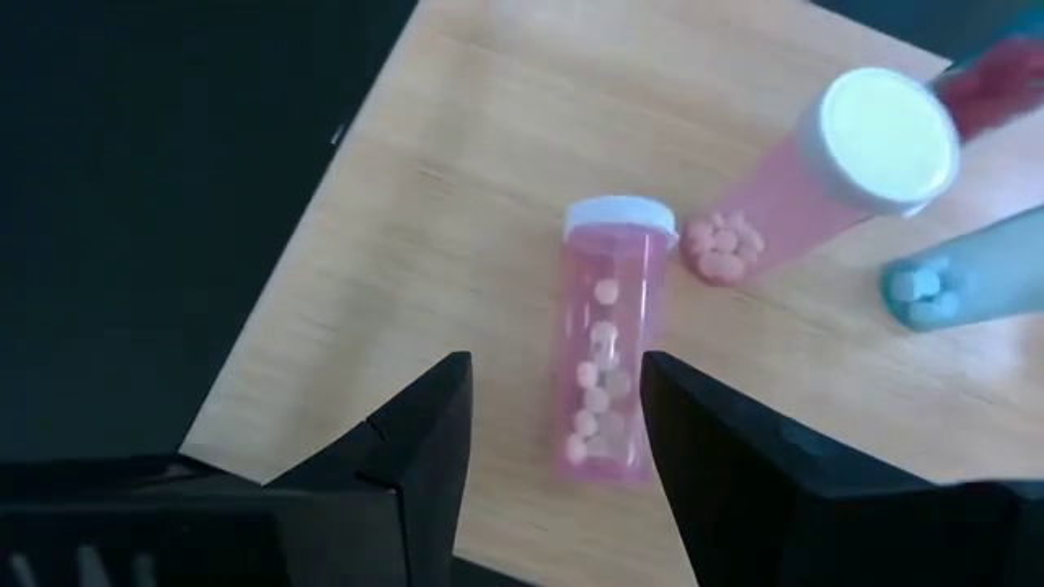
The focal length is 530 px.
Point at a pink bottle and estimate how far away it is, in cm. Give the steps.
Location: (622, 237)
Edges: (607, 480), (622, 197)
Size in the image = √((622 − 607)² + (480 − 197)²) = 283 px
Actual size ≈ 7.1 cm
Distance from the camera = focal length × actual size ÷ size in the image = 530 × 7.1 ÷ 283 = 13.3 cm
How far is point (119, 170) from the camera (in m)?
0.15
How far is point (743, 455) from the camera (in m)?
0.07
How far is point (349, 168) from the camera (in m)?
0.15
